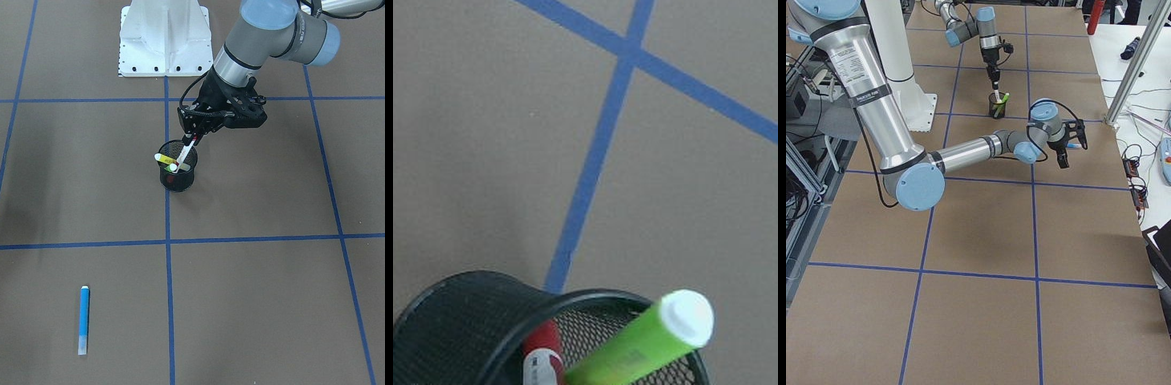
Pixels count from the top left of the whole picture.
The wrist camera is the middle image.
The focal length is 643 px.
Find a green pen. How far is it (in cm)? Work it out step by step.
Position in the image: (637, 345)
Opposite edges: (626, 326), (650, 372)
Apparent size = √((650 − 626)² + (372 − 326)²) = 52 px
Real size ≈ 1.4 cm
Distance from the camera = focal length × real size ÷ apparent size = 643 × 1.4 ÷ 52 = 17.3 cm
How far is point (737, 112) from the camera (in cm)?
33.6
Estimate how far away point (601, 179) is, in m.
0.30
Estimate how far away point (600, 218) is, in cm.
30.1
